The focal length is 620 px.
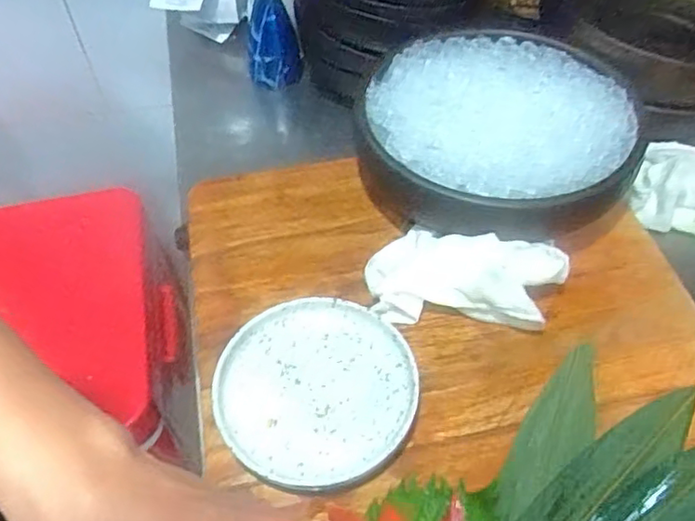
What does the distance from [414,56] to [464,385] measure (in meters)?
0.296

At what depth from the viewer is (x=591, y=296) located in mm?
482

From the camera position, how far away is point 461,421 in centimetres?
42.3

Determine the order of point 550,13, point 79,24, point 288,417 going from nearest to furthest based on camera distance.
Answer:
point 288,417 → point 550,13 → point 79,24

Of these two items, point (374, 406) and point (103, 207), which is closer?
point (374, 406)

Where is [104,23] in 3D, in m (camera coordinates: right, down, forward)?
(-0.352, -0.344, 0.897)

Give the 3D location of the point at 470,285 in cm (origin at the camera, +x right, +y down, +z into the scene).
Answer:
(9.0, 1.8, 45.2)

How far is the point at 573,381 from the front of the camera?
11.52 inches

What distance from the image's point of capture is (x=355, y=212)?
54.2 cm

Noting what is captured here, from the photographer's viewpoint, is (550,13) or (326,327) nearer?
(326,327)

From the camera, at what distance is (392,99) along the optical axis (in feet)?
1.719

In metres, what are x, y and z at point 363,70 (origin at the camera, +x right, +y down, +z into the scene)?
(0.017, -0.199, 0.646)

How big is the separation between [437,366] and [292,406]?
0.359ft

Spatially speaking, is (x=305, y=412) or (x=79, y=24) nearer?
(x=305, y=412)

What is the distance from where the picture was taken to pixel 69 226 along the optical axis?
1.066m

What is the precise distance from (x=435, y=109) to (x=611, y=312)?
0.700ft

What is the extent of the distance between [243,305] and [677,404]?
0.315 m

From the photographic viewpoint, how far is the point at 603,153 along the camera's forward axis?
0.477m

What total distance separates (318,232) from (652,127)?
1.129 feet

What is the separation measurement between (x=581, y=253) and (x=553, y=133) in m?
0.102

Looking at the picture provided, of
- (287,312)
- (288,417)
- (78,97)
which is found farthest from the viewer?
(78,97)

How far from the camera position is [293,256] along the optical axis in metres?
0.515

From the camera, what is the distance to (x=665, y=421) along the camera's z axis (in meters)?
0.271
